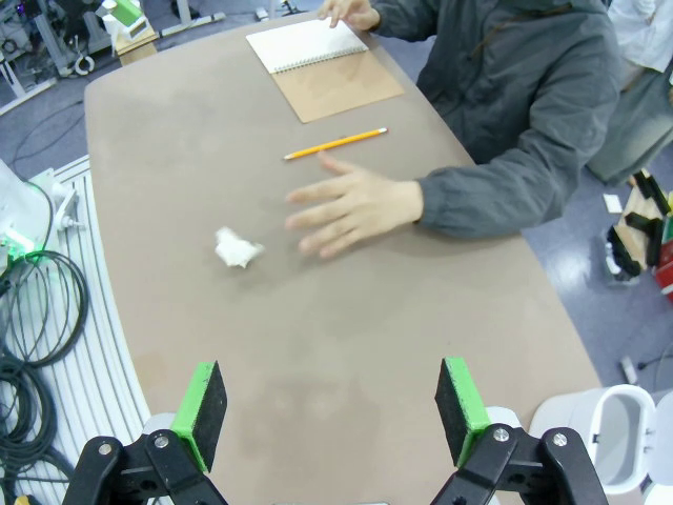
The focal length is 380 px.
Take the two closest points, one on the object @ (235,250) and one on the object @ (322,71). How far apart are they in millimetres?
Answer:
228
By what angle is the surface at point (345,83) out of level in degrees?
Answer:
0
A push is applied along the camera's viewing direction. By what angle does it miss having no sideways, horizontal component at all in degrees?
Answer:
24
